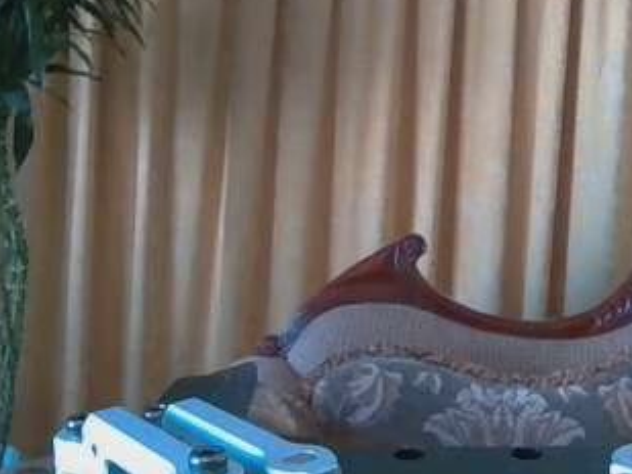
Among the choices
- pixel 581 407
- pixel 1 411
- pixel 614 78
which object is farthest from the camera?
pixel 614 78

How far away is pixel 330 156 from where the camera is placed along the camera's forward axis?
246.4 centimetres

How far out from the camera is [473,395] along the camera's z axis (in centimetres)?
163.2

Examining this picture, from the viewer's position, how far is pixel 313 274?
249.9cm

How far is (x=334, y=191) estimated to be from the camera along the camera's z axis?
247.6cm

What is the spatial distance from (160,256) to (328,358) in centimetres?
100.0

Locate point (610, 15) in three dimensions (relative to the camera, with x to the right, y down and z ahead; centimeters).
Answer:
(86.9, -65.6, 227.0)

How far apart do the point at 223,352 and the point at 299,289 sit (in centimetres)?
30.7

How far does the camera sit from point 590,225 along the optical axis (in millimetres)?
2334

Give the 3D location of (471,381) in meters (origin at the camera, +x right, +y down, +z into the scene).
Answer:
(0.322, 0.297, 1.656)

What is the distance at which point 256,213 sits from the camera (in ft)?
8.255

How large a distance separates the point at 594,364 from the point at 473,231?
2.563 ft

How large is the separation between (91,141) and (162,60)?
0.332 m

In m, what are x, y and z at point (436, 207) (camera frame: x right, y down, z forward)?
(0.366, -0.090, 2.413)

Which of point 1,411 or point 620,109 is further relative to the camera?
point 620,109

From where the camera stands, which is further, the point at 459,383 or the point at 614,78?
the point at 614,78

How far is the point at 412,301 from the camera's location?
1.881 metres

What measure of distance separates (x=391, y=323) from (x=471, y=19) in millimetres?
1035

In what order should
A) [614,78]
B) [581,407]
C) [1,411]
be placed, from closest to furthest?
[581,407] < [1,411] < [614,78]

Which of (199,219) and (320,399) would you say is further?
(199,219)

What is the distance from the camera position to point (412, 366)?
5.437ft

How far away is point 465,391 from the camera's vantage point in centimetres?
163.3

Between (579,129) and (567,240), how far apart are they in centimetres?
33.3
